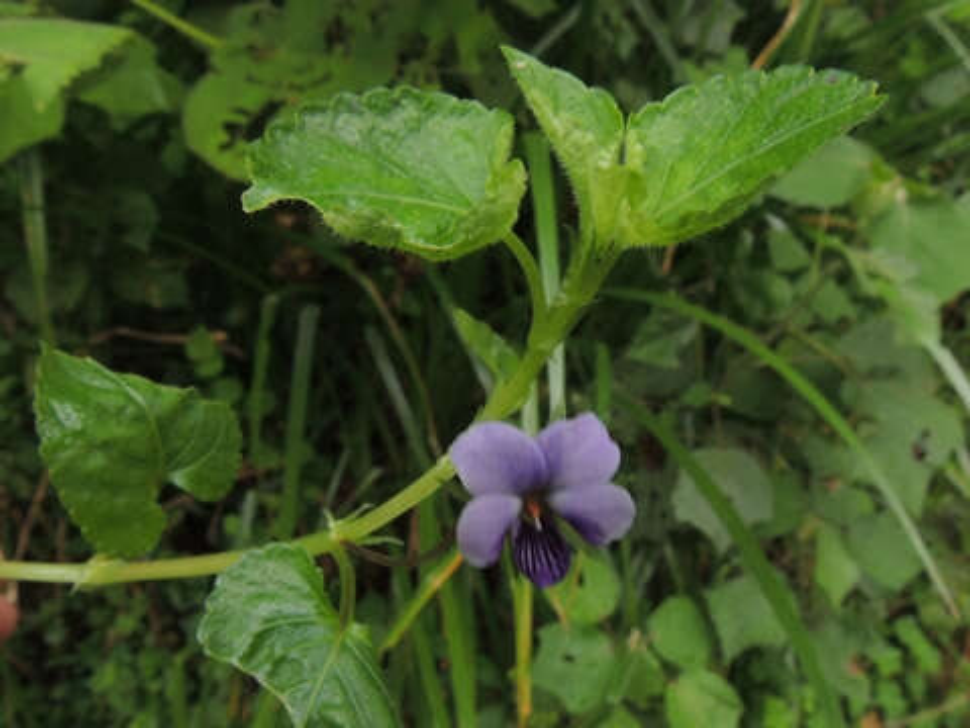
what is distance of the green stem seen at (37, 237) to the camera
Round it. Approx. 18cm.
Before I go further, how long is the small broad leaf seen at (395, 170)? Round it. Approx. 3cm.
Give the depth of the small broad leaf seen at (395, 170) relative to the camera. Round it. Approx. 11cm.
